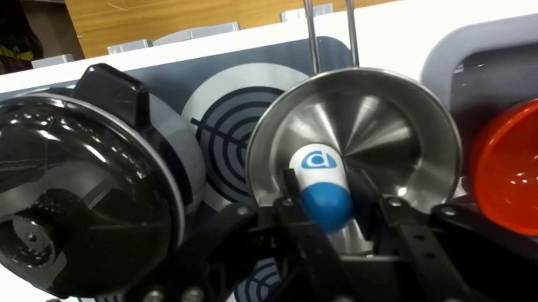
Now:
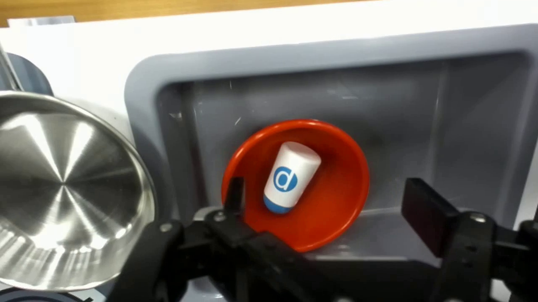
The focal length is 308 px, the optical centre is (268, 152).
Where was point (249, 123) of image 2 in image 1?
[479, 99]
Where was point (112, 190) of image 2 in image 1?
[387, 162]
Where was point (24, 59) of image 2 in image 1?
[339, 41]
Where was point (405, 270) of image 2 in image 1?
on the gripper
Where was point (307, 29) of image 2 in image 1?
out of view
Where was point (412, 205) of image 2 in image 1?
on the gripper
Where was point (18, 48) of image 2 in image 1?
[338, 28]
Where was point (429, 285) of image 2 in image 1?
on the gripper
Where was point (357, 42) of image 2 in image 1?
out of view
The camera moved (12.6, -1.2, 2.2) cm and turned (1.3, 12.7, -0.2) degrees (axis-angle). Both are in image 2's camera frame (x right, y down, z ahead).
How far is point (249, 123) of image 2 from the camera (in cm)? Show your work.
In image 1: (479, 99)
Lens distortion: small
Corrected for the turn = (479, 99) rotated by (-1.3, -12.7, 0.2) degrees = (390, 112)
Shift in x = 390 - 249 = 141 px
Pixels from centre = 390 - 268 = 122 px
Depth = (focal length * move right - pixels from centre * move ahead) / shift = (308 * 12.6 - 122 * 2.2) / 141 = (3880.8 - 268.4) / 141 = 3612.4 / 141 = 25.6 cm
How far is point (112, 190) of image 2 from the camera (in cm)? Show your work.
In image 1: (387, 162)
Lens distortion: small
Corrected for the turn = (387, 162) rotated by (-1.3, -12.7, 0.2) degrees = (314, 169)
Shift in x = 314 - 112 = 202 px
Pixels from centre = 314 - 268 = 46 px
Depth = (focal length * move right - pixels from centre * move ahead) / shift = (308 * 12.6 - 46 * 2.2) / 202 = (3880.8 - 101.2) / 202 = 3779.6 / 202 = 18.7 cm
